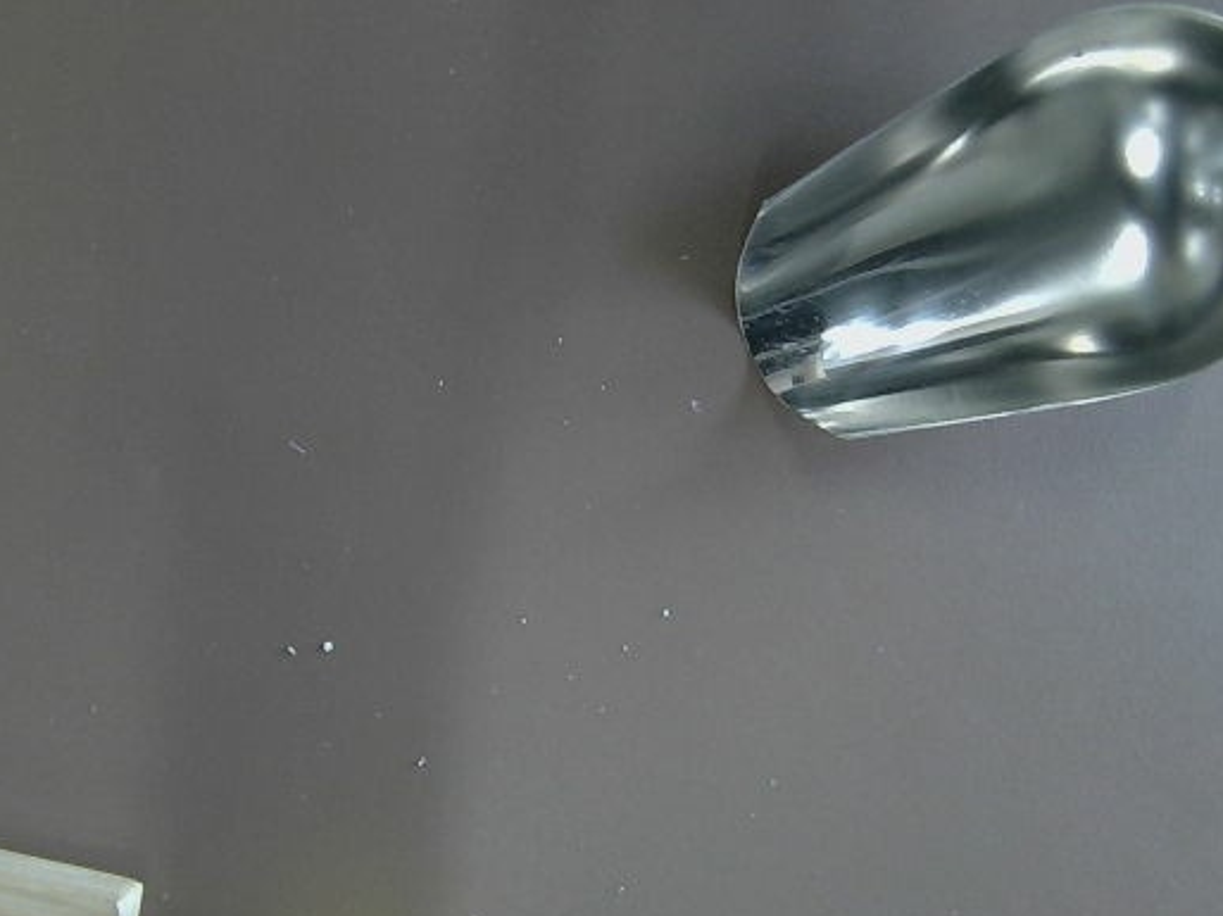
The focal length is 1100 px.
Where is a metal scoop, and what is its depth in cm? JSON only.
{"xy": [1076, 227], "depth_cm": 29.8}
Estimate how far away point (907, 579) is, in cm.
33.2
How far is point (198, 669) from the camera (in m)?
0.337
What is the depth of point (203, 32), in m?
0.321
